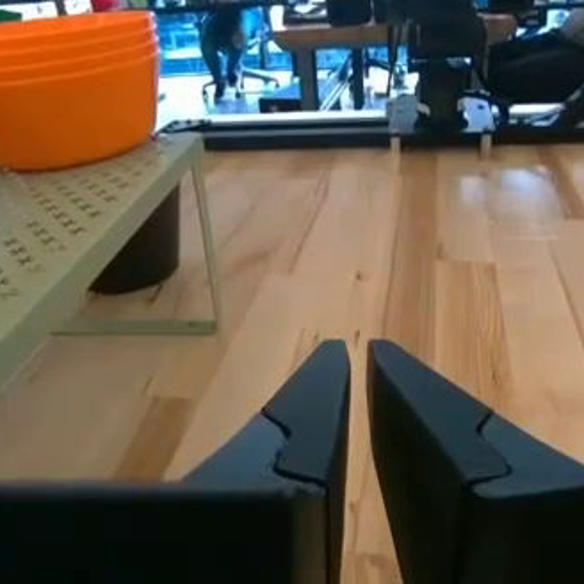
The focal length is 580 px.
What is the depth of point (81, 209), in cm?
25.4
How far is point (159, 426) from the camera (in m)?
0.328
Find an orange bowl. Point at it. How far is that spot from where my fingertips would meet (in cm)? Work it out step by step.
Where the fingertips would meet: pixel (360, 370), depth ≈ 11.0 cm
Orange bowl: pixel (43, 123), depth ≈ 28.2 cm
Forward = object depth - fingertip depth = 28.2 - 11.0 = 17.2 cm
Right of the fingertips ≈ -14.0 cm
Down from the fingertips ≈ -9.1 cm
Straight-line distance = √(forward² + right² + down²) = √(17.2² + (-14.0)² + (-9.1)²) = 24.0 cm
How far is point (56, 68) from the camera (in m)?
0.271
